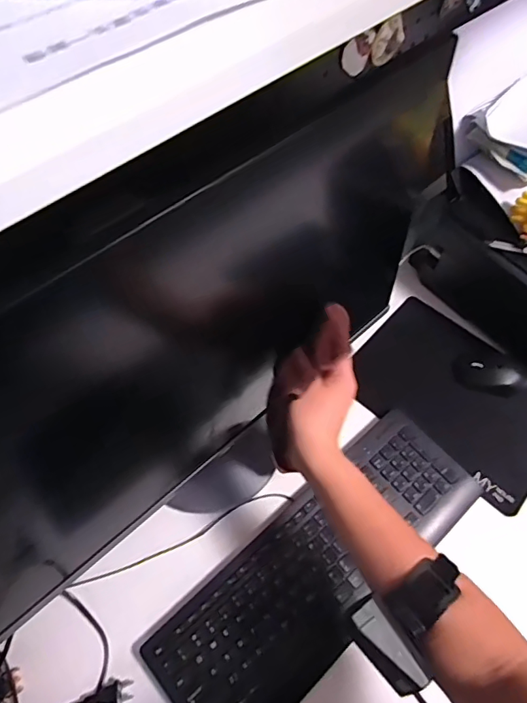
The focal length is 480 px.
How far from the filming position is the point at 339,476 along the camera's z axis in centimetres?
41.8

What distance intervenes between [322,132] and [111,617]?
707mm

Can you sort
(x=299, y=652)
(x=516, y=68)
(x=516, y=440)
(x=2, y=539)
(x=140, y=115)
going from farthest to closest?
(x=516, y=68) → (x=516, y=440) → (x=2, y=539) → (x=299, y=652) → (x=140, y=115)

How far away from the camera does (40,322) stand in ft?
1.960

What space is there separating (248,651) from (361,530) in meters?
0.225

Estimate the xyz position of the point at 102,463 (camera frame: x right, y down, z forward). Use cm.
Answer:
(-21.2, 14.9, 63.2)

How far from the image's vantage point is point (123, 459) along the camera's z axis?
644 mm

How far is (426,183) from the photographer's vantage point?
68.7 centimetres

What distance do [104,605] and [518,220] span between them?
0.690 m

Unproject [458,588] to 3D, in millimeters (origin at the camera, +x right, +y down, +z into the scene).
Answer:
(151, 185, 364)

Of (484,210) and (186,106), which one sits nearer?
(186,106)

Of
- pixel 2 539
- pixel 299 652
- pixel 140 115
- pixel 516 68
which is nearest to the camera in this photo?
pixel 140 115

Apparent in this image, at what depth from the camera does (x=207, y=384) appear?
2.204 feet

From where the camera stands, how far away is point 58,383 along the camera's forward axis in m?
0.613

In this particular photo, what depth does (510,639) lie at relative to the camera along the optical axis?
1.117 ft

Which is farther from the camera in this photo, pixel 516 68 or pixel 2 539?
pixel 516 68

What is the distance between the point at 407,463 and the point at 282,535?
0.184 meters

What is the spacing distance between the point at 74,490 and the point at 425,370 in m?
0.505

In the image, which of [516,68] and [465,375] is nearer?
[465,375]

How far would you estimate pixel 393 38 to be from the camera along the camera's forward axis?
532mm

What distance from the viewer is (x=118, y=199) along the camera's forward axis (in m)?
0.579

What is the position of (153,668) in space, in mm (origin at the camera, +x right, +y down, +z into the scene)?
(-116, 337, 503)

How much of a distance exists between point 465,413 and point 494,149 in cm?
35.8
